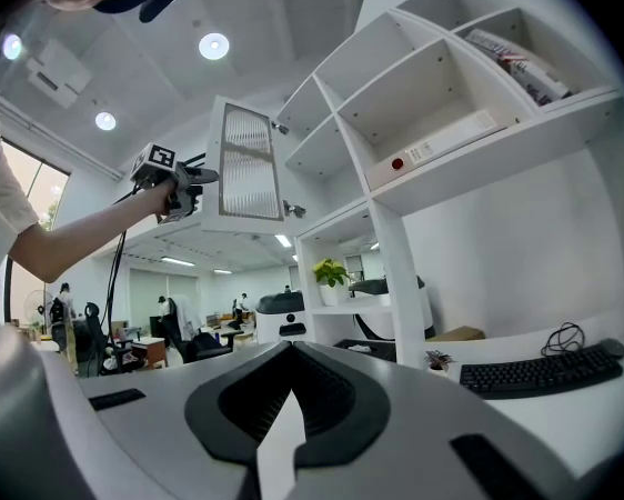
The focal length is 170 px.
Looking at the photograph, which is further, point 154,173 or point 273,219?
point 273,219

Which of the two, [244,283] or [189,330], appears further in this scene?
[244,283]

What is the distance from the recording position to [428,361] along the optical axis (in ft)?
1.203

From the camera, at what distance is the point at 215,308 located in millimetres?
5201

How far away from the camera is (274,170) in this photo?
591 mm

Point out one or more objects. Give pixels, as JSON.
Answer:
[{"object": "black keyboard", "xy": [531, 372]}, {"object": "white desk", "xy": [599, 405]}]

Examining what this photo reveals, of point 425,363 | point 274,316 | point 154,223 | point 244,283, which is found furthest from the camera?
point 244,283

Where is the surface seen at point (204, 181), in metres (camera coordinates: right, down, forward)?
(-0.258, -0.172, 0.350)

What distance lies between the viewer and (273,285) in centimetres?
612.9

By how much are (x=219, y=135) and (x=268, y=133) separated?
226mm

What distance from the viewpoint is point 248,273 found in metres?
6.024

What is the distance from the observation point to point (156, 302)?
12.132 ft

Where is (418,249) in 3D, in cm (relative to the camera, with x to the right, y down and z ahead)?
(85.4, -1.2, 125.4)

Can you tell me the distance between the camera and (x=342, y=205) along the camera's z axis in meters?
0.720

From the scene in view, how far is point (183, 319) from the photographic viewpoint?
107.3 cm

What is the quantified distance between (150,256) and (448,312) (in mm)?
5892

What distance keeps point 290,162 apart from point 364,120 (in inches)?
12.59

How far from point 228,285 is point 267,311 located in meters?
5.478
